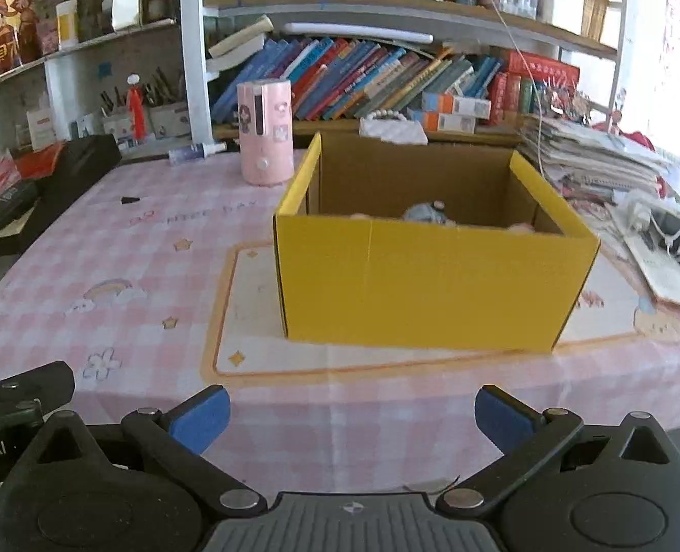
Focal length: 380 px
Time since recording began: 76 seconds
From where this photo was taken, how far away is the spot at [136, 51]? Approximately 0.845 m
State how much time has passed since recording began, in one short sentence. 76 seconds have passed since recording began.
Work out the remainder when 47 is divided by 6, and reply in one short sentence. The remainder is 5.
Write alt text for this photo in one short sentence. A two-fingered gripper faces an open yellow box on a pink checked tablecloth, with a shelf of books behind.
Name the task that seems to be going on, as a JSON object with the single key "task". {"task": "reaching toward an open container on a table, perhaps to take something out or put something in"}
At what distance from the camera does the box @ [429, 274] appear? Approximately 0.272 m
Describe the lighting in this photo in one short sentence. Bright daylight comes in from the right, washing out that side, while the left side is dimmer.
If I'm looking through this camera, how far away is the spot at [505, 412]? Approximately 0.098 m
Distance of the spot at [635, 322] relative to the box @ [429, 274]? Approximately 0.298 m
